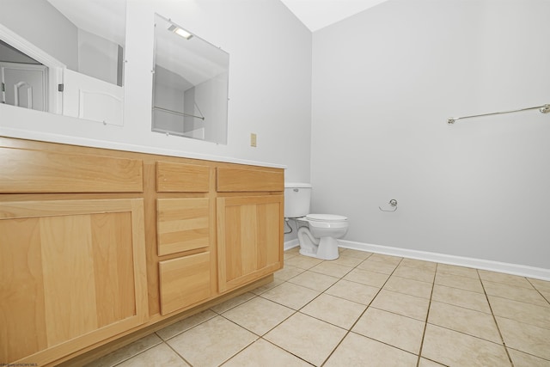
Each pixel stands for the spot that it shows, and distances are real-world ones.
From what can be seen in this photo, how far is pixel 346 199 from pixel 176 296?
191cm

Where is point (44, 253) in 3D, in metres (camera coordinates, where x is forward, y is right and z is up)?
(0.65, -0.65, -0.20)

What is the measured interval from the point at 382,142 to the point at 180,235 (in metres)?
2.04

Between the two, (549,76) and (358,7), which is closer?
(549,76)

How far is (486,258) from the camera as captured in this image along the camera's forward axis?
5.95 ft

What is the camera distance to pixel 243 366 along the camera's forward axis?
0.83m

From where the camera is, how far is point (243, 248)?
1.22 m

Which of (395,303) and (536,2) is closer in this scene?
(395,303)

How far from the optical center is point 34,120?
3.32ft

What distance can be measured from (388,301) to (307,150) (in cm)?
170

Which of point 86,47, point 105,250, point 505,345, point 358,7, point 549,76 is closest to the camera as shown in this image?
point 105,250

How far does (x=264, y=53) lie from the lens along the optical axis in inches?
82.2

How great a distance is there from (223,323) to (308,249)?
1.25 metres

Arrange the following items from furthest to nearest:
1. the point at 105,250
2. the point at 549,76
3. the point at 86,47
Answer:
the point at 549,76 > the point at 86,47 > the point at 105,250

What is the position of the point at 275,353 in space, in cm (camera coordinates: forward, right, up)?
(90, 0, -66)

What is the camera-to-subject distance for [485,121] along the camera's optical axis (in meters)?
1.81

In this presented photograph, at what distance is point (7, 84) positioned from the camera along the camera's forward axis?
96 cm

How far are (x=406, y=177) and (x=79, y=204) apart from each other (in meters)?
2.31

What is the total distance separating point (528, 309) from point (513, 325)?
26cm

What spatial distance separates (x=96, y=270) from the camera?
29.1 inches

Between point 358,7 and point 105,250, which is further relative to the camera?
point 358,7

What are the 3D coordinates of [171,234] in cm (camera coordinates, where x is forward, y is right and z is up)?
(92, -42, -20)

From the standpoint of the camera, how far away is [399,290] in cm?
145
